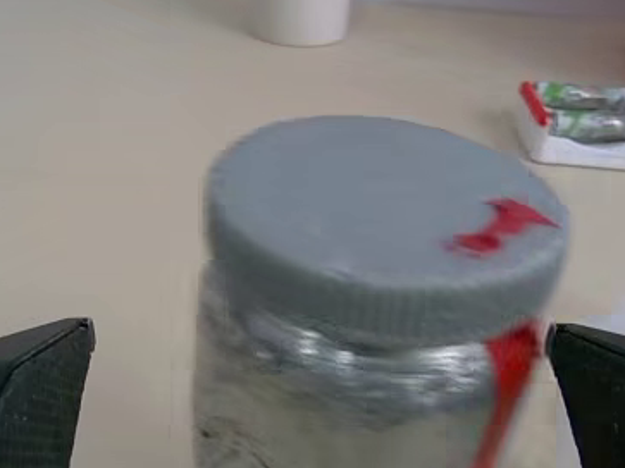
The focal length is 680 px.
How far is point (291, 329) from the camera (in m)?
0.078
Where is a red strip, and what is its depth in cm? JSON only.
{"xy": [512, 351], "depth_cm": 8.3}
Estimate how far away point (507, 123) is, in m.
0.390
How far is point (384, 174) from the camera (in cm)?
9.0
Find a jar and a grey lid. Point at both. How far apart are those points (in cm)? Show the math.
Jar: pixel (381, 274), depth: about 7.1 cm
Grey lid: pixel (346, 219), depth: about 8.0 cm
Offset in the image plane: about 0.7 cm
Depth offset = 8.0 - 7.1 = 0.9 cm
Straight-line distance = sqrt(offset in the image plane^2 + depth offset^2) = sqrt(0.7^2 + 0.9^2) = 1.1 cm
